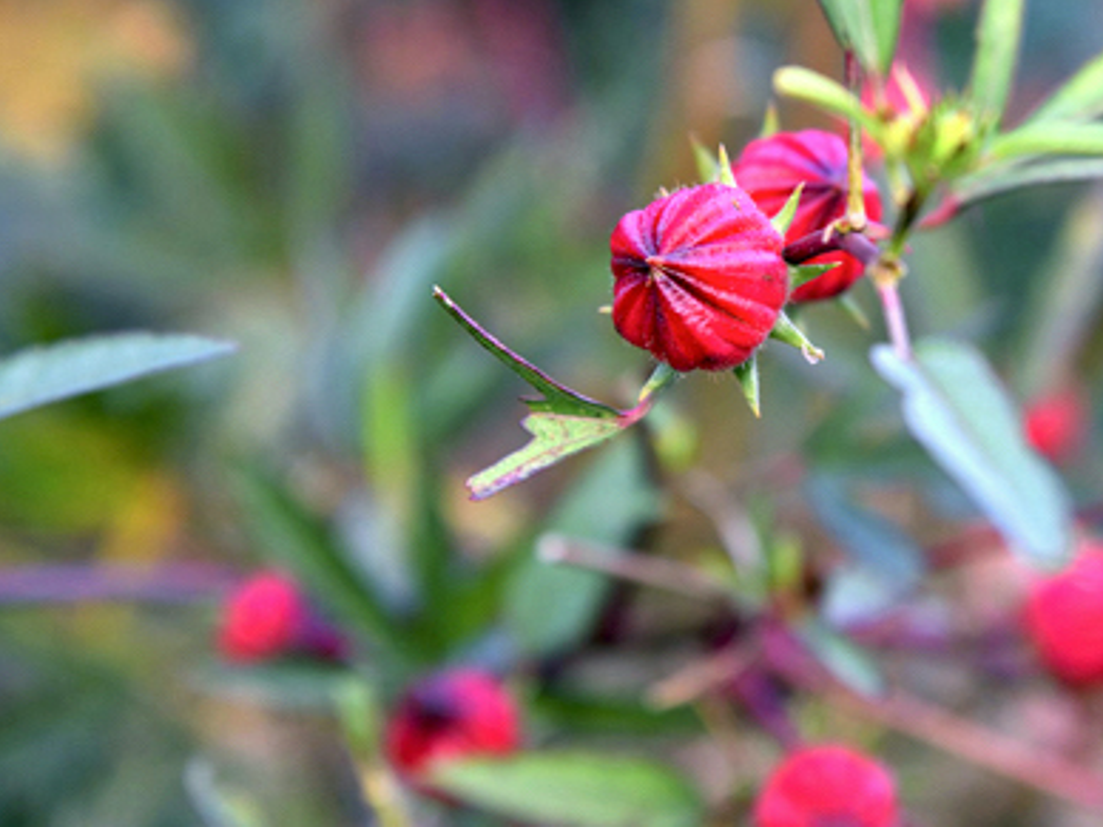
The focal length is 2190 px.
Q: To pick up the green foliage seen at (982,441), how wide is it across, in mm?
A: 14 mm
Q: Compute the depth of the green foliage seen at (982,441) in camera coordinates.
(A) 329 mm
(B) 548 mm
A: A
Q: Please check if the crimson seed pod seen at (697,277)'s width goes beyond 60 mm.
(A) Yes
(B) No
A: B
Q: What distance separates the thin twig seen at (632,566) from the camera?
(A) 452 mm
(B) 226 mm
(C) 320 mm
(D) 160 mm
A: A
Q: Guess how far the green leaf seen at (1084,174) is from the lens.
(A) 337 mm
(B) 636 mm
A: A
